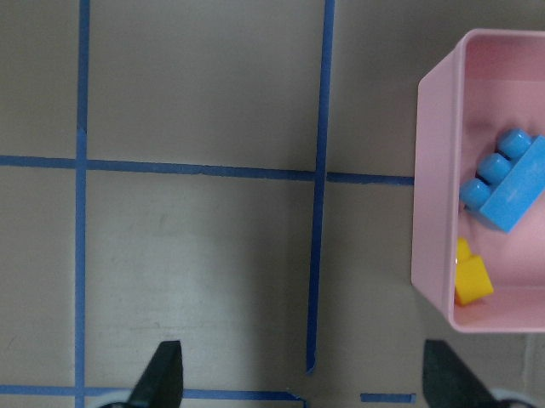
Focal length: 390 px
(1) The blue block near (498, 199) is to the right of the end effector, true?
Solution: yes
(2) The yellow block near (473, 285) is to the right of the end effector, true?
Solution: yes
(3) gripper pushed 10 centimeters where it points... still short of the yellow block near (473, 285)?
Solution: yes
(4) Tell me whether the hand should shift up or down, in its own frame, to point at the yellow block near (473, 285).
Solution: down
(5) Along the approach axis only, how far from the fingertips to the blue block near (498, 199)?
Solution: 247 millimeters
